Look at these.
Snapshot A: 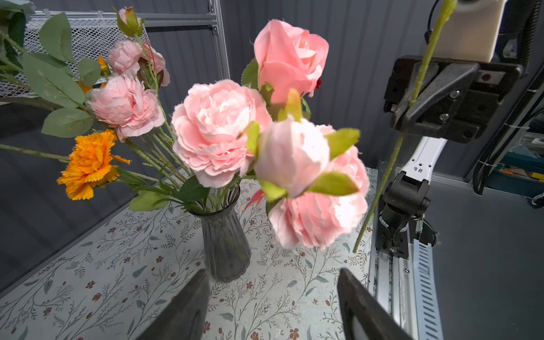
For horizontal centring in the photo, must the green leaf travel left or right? right
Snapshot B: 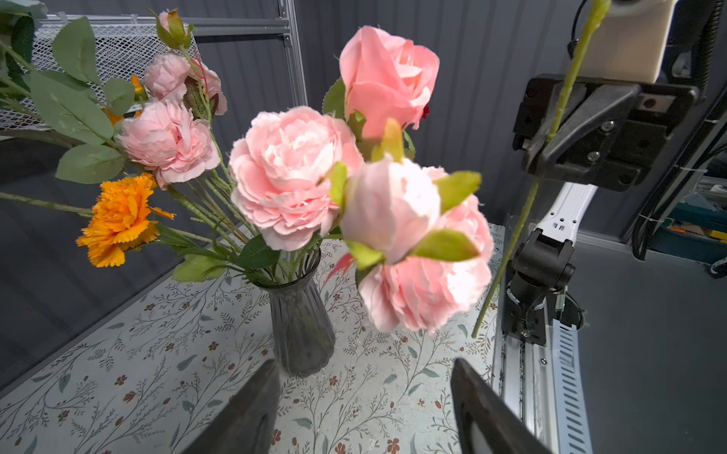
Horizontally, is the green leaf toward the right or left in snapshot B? left
